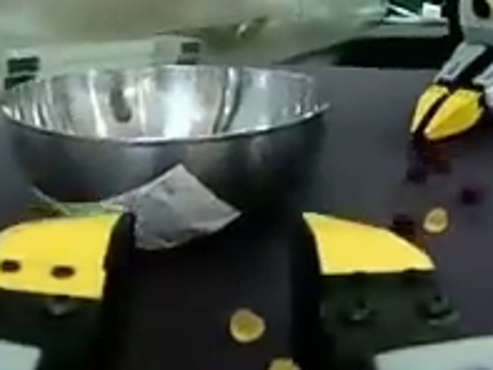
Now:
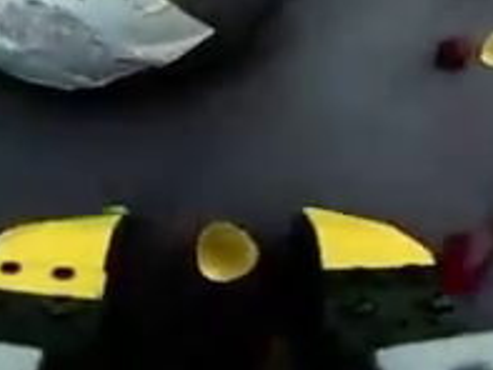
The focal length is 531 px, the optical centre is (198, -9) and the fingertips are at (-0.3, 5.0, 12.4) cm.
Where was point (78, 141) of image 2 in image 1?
[159, 283]
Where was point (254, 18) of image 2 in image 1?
[269, 203]
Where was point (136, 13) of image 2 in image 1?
[199, 203]
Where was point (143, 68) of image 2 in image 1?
[200, 235]
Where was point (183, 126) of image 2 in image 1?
[229, 273]
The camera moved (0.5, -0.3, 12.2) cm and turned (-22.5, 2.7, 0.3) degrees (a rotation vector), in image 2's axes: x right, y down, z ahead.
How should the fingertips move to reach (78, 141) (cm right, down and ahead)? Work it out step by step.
In image 1: (159, 283)
Lens distortion: too large to triangulate
Depth by eye ~ 16.6 cm
Right of the camera ~ -3.9 cm
Down from the camera ~ 4.9 cm
From the fingertips = (right, down, depth) - fingertips = (-3.9, 4.9, 16.6) - (-0.3, 5.0, 12.4) = (-3.6, -0.1, 4.2) cm
Between the fingers? no
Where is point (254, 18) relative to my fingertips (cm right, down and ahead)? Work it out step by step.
In image 1: (269, 203)
Lens distortion: too large to triangulate
Depth by eye ~ 16.0 cm
Right of the camera = (x - centre x) * depth / focal length = (254 - 198) * 16.0 / 531 = 1.7 cm
Down from the camera = (y - centre y) * depth / focal length = (18 - (-9)) * 16.0 / 531 = 0.8 cm
From the fingertips = (right, down, depth) - fingertips = (1.7, 0.8, 16.0) - (-0.3, 5.0, 12.4) = (2.0, -4.2, 3.6) cm
Between the fingers? no
